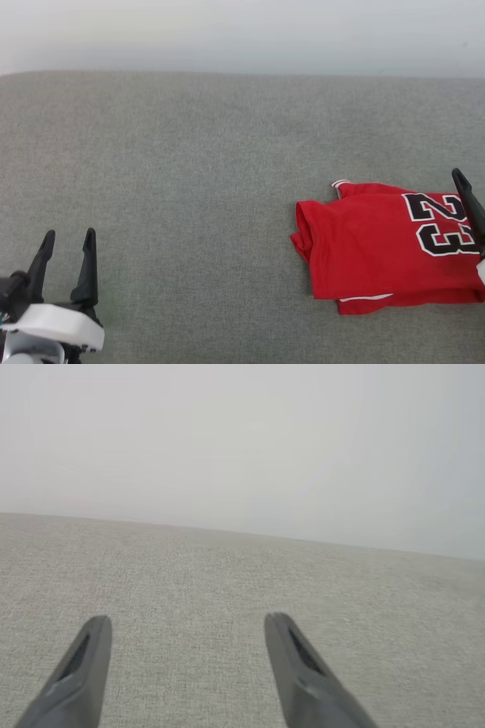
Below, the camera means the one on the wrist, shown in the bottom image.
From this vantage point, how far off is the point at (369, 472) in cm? 64.5 centimeters
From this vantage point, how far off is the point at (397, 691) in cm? 25.6 centimeters
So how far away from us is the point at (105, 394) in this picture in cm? 54.5 centimeters
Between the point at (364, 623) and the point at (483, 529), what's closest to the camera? the point at (364, 623)
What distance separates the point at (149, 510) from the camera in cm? 63.1 centimeters
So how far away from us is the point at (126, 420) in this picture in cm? 56.6 centimeters
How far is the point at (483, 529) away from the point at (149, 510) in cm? 57.2 centimeters
